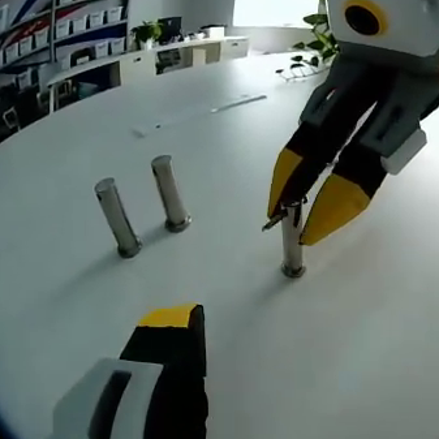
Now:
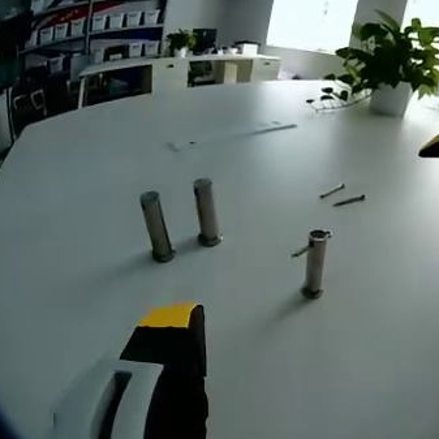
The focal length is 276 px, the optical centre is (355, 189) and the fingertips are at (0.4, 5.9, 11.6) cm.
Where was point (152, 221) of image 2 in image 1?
[112, 213]
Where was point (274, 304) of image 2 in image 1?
[254, 287]
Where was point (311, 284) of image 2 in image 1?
[292, 262]
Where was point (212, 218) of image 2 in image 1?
[176, 199]
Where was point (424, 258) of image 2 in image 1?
[412, 220]
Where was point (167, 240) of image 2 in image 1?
[131, 232]
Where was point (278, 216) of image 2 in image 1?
[248, 190]
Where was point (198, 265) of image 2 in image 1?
[167, 254]
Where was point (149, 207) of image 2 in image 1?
[106, 198]
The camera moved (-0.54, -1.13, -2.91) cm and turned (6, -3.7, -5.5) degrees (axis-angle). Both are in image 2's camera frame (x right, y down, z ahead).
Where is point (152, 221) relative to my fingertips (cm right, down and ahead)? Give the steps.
Match in image 1: (112, 213)
Lens distortion: too large to triangulate
Estimated depth ≈ 18.8 cm
Right of the camera ≈ -17.4 cm
Down from the camera ≈ 2.8 cm
From the fingertips = (right, down, depth) − fingertips = (-17.4, 2.8, 18.8) − (0.4, 5.9, 11.6) = (-17.8, -3.1, 7.2) cm
Would the fingertips close on that exact spot? no
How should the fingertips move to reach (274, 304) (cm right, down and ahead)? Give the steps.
Match in image 1: (254, 287)
Lens distortion: too large to triangulate
Estimated depth ≈ 20.5 cm
Right of the camera ≈ -6.7 cm
Down from the camera ≈ 9.4 cm
From the fingertips = (right, down, depth) − fingertips = (-6.7, 9.4, 20.5) − (0.4, 5.9, 11.6) = (-7.1, 3.5, 8.9) cm
Would the fingertips close on that exact spot? no
